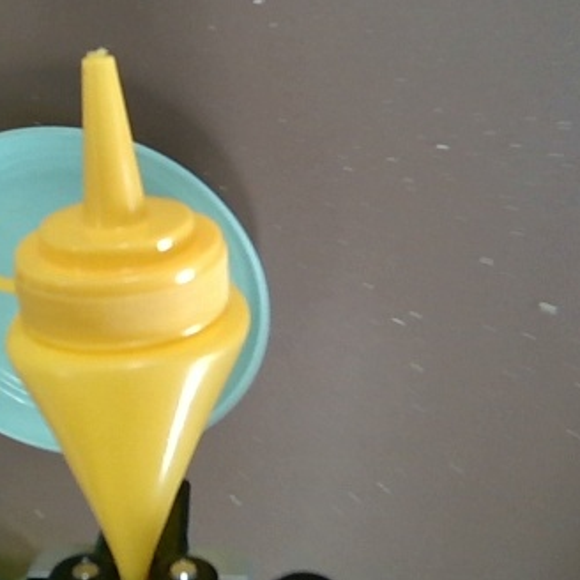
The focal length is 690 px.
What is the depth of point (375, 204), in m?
0.340
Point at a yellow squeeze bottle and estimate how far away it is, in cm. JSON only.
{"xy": [128, 331], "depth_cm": 11.5}
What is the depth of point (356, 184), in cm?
33.5
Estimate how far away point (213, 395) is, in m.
0.126
